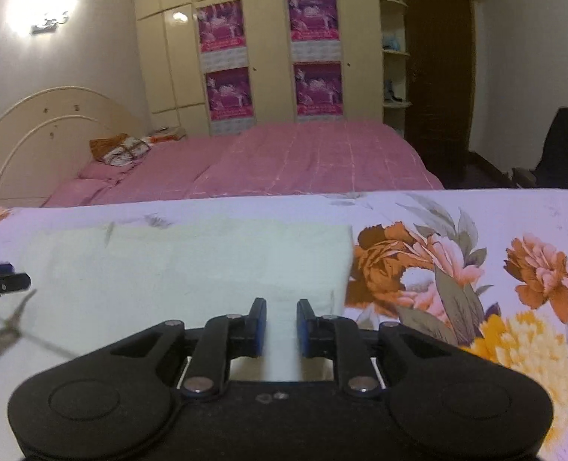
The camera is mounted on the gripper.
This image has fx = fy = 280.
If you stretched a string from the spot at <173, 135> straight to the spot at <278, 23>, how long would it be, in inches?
About 48.6 inches.
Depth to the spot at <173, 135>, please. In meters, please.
About 2.079 meters.
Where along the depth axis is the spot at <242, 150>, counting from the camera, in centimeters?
About 129.7 centimeters.
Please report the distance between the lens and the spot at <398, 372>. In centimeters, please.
About 6.5 centimeters.
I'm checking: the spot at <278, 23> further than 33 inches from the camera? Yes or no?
Yes.
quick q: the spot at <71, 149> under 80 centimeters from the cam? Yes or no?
No.
